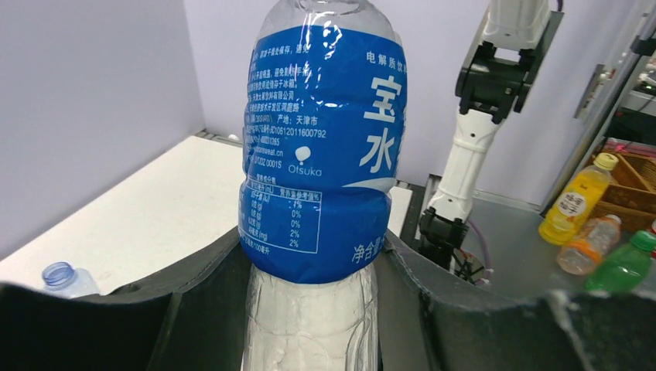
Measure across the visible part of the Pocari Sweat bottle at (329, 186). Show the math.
Real size: about 4.4 cm
Endpoints: (245, 180), (386, 191)
Size in the image = sqrt((386 - 245)^2 + (191 - 180)^2) = 141 px
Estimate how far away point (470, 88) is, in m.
0.458
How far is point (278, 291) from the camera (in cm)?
10.7
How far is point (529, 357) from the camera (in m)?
0.039
